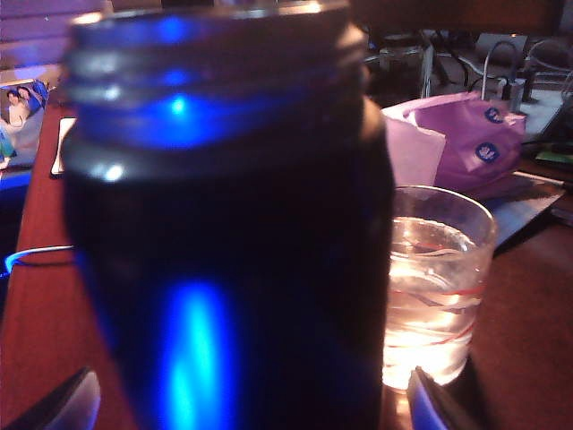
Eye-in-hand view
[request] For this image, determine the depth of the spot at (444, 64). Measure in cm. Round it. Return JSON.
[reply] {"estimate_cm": 83}
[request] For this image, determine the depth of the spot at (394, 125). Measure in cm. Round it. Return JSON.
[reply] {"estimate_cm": 37}
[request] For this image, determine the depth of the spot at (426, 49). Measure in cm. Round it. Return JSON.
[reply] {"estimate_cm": 76}
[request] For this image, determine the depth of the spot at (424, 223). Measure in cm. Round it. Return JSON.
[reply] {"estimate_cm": 23}
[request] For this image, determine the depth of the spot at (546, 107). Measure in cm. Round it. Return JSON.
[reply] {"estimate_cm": 57}
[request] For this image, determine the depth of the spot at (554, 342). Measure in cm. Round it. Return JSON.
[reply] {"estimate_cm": 25}
